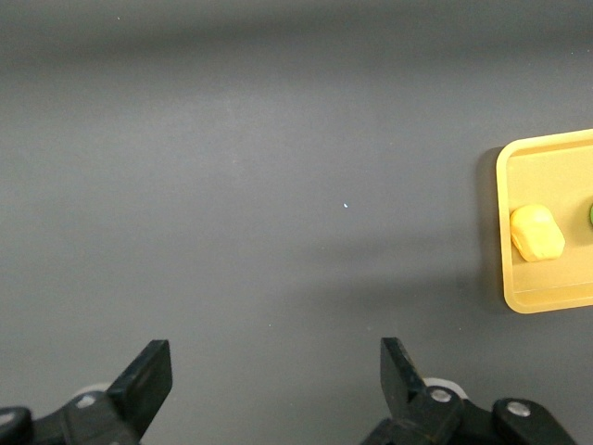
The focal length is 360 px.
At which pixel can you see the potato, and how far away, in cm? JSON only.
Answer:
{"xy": [536, 233], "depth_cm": 50.8}

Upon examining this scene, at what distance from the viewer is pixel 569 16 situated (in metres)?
0.513

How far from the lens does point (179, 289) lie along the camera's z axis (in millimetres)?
575

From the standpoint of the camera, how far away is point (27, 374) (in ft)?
1.959

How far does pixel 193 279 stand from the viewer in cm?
57.2

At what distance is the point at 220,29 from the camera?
1.694 feet

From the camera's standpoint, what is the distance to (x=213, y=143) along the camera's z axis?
54.0cm

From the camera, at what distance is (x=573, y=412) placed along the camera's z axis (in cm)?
60.5

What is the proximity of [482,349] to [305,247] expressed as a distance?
0.340 meters

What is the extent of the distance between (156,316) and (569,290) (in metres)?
0.662

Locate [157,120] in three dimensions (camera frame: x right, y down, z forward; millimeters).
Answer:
(-213, -159, 535)

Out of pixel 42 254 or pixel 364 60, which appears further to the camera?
pixel 42 254

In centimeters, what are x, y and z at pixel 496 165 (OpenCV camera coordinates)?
(30.0, -9.3, 54.4)

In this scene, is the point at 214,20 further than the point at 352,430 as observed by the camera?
No

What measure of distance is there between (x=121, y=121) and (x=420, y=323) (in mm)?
561

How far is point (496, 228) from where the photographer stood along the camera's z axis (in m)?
0.558

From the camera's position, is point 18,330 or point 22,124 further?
point 18,330

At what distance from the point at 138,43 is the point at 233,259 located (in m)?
0.348
